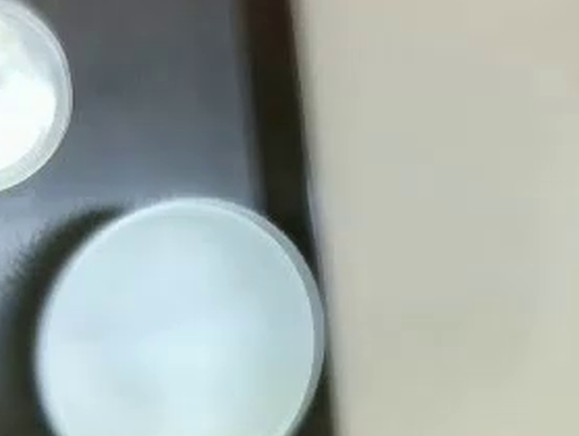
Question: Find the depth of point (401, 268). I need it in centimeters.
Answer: 38.5cm

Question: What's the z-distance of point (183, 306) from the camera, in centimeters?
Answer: 32.6cm

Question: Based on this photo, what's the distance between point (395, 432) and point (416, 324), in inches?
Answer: 2.3in

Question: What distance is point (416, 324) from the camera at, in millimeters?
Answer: 392mm

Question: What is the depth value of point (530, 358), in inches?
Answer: 17.6in

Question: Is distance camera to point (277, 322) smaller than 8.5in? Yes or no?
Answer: no

